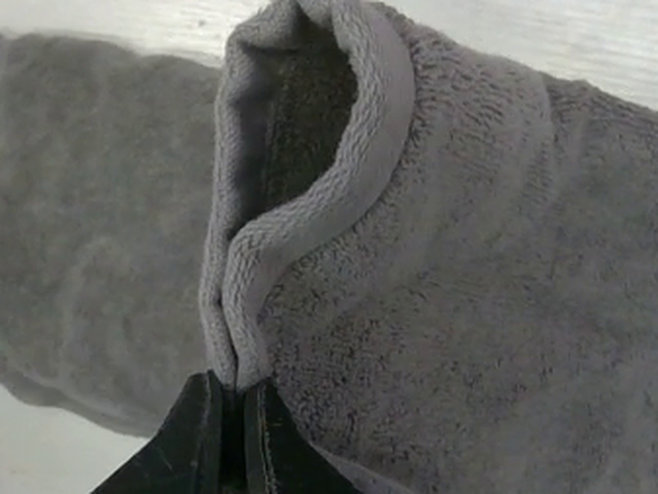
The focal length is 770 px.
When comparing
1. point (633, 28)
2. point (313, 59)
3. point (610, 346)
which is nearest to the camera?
point (313, 59)

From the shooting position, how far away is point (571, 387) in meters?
0.247

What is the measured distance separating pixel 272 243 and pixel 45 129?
252mm

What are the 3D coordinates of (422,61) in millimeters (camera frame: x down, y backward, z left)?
(-35, -153, -17)

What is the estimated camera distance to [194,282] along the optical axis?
33.4 centimetres

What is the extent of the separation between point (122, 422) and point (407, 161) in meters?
0.261

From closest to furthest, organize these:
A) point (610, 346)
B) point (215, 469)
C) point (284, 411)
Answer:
point (215, 469), point (284, 411), point (610, 346)

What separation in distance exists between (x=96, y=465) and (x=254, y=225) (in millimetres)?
289

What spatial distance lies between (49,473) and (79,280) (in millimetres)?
114

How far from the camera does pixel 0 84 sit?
1.131ft

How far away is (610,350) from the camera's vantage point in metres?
0.254

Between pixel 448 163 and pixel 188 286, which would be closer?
pixel 448 163

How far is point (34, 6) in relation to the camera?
35.8 cm

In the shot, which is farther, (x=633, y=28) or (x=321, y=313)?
(x=633, y=28)

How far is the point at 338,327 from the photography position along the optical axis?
0.173 meters

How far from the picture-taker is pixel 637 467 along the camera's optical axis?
25.8 cm

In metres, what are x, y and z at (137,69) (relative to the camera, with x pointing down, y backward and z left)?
(-0.079, -0.339, 0.085)

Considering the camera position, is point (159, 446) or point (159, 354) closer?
point (159, 446)

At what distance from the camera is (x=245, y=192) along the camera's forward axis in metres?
0.146

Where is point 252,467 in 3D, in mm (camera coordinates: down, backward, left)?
(28, -96, 10)

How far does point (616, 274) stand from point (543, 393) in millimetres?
46

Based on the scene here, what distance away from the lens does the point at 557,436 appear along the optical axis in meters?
0.244

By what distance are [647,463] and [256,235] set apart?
0.615 feet
